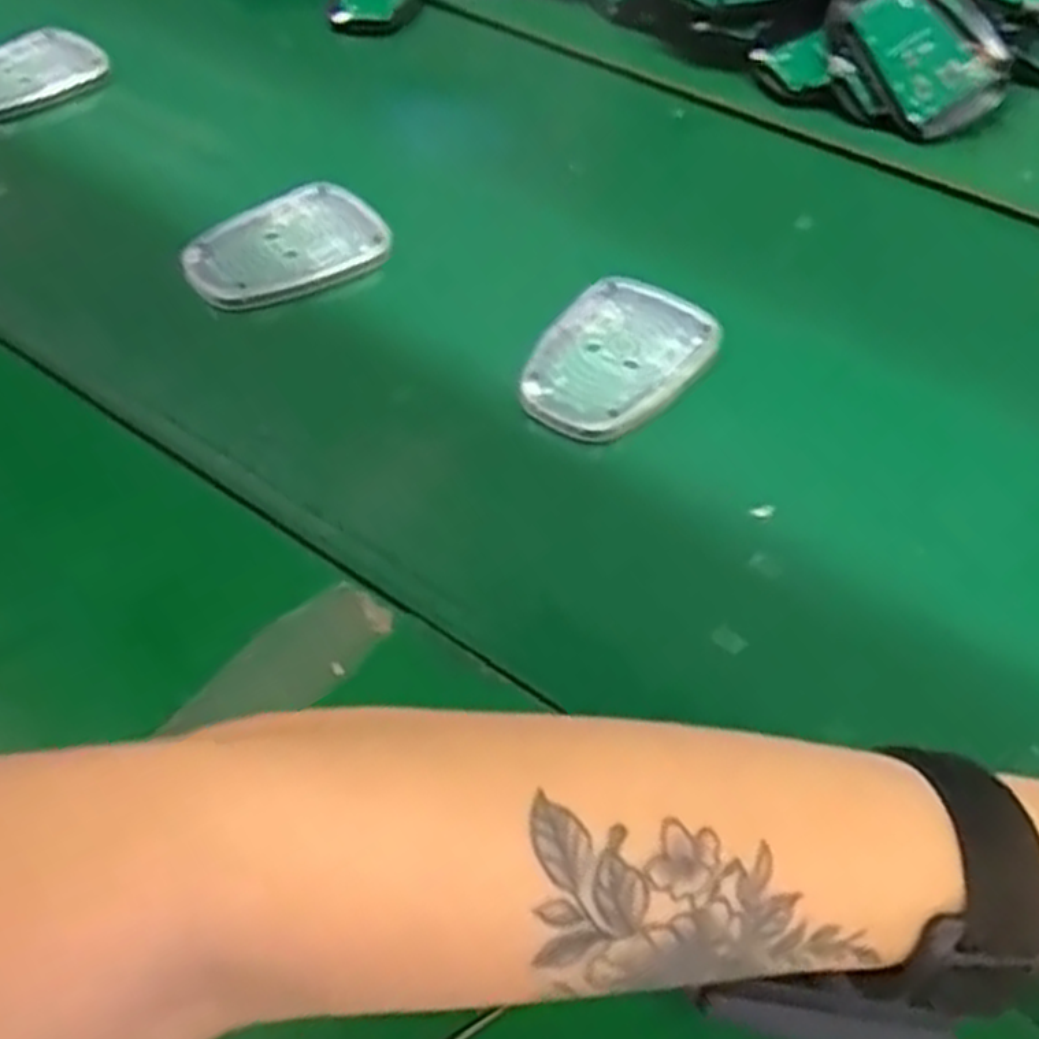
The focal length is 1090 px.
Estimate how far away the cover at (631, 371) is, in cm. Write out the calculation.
Edge pixels: (677, 295), (545, 428)
Actual size ≈ 8.7 cm
Size in the image = √((677 - 545)² + (428 - 295)²) = 187 px
Distance from the camera = focal length × actual size / size in the image = 1090 × 8.7 / 187 = 50.7 cm
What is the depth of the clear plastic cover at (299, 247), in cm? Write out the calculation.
Edge pixels: (191, 288), (378, 214)
Actual size ≈ 10.4 cm
Size in the image = √((378 - 191)² + (288 - 214)²) = 201 px
Distance from the camera = focal length × actual size / size in the image = 1090 × 10.4 / 201 = 56.4 cm
